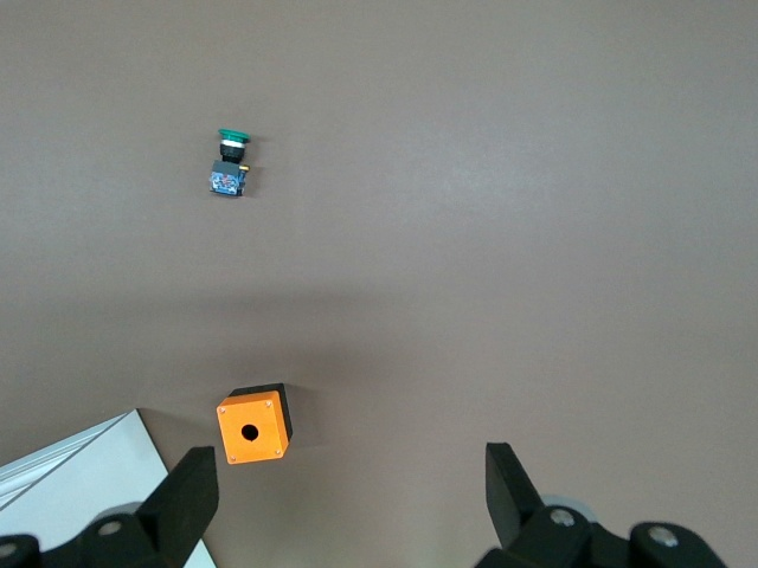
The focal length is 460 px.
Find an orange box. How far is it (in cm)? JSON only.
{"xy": [254, 414], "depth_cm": 57.0}
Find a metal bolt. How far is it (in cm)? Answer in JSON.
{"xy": [659, 533], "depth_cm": 9.6}
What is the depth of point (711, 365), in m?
0.614
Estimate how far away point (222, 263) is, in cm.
61.0
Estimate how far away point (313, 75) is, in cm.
57.4
